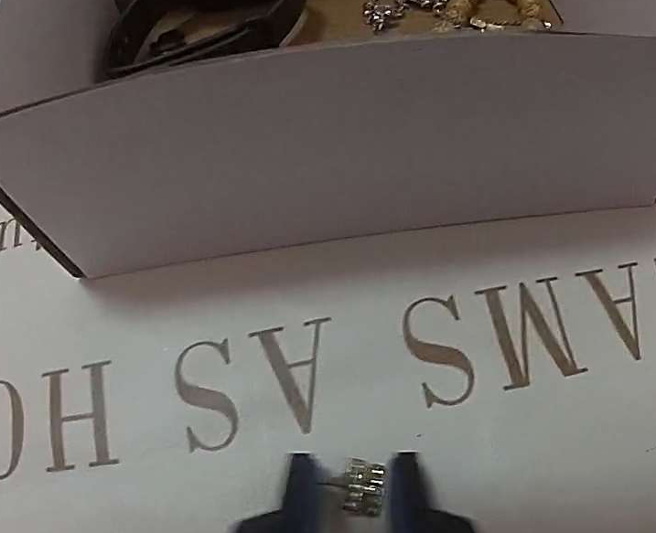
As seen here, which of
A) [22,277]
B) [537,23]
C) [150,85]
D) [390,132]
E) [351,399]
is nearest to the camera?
[150,85]

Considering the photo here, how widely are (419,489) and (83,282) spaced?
0.110 meters

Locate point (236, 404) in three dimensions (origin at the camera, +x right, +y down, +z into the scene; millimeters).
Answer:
(-23, 34, 135)

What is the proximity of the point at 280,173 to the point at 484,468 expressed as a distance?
0.083 metres

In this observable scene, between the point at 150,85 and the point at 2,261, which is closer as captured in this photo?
the point at 150,85

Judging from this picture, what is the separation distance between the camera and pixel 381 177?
0.128 m

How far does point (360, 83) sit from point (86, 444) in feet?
0.362

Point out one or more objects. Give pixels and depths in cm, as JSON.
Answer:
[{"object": "worktop", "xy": [529, 434], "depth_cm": 12.7}, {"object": "black watch", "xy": [209, 9], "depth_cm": 19.4}]

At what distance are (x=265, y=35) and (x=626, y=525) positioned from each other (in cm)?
17.7

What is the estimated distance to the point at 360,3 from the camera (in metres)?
0.196

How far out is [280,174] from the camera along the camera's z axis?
4.80 inches

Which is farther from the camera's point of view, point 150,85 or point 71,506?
point 71,506

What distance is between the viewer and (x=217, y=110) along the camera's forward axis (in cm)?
10.0

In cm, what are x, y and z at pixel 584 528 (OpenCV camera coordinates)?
(6.2, 6.3, 11.5)

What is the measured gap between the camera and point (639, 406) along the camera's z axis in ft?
0.419

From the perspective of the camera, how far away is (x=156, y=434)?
0.435ft

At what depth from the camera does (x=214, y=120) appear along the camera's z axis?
10.3 cm

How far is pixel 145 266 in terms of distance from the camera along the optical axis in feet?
0.494
